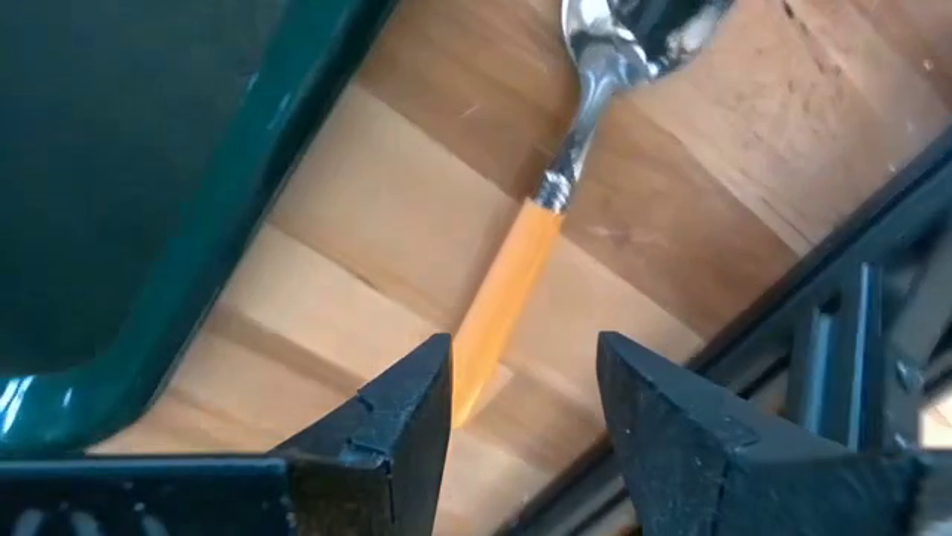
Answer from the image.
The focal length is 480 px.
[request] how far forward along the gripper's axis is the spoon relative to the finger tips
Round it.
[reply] The spoon: 5 cm.
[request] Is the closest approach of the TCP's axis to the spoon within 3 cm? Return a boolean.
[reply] False
